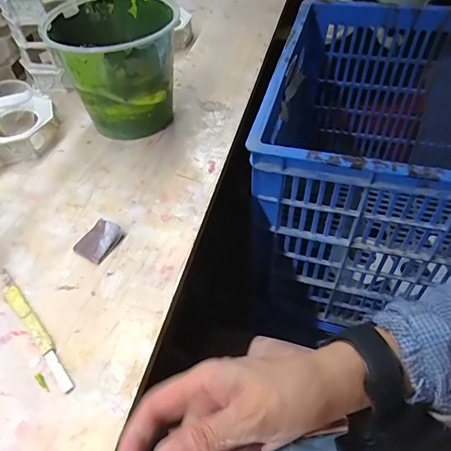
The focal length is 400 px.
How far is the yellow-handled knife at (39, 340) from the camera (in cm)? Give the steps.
Edge pixels: (6, 283), (71, 390)
Physical size across the line of sight ~ 12.0 cm
Size in pixels = sqrt((71 - 6)**2 + (390 - 283)**2) = 125 px
Depth = focal length * physical size / size in pixels = 400 * 12.0 / 125 = 38.4 cm
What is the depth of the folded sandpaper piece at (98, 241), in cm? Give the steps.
Edge pixels: (115, 223), (84, 257)
Physical size across the line of sight ~ 5.1 cm
Size in pixels = sqrt((115 - 84)**2 + (257 - 223)**2) = 46 px
Depth = focal length * physical size / size in pixels = 400 * 5.1 / 46 = 44.3 cm
